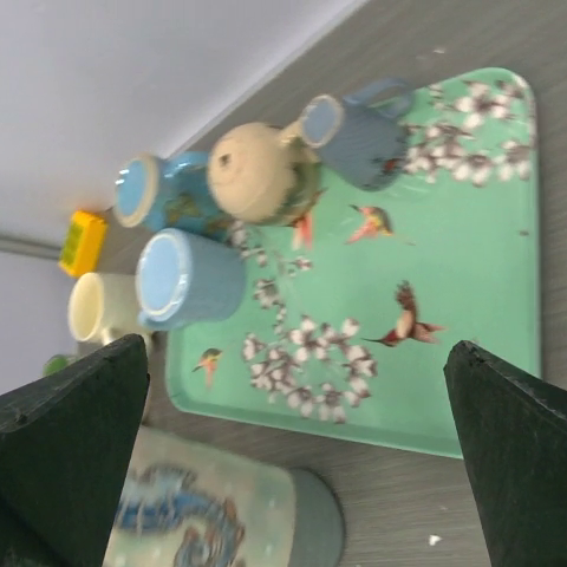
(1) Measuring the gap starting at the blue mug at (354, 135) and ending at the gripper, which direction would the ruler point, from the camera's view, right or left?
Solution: Left.
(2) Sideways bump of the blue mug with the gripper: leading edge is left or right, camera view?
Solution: Right.
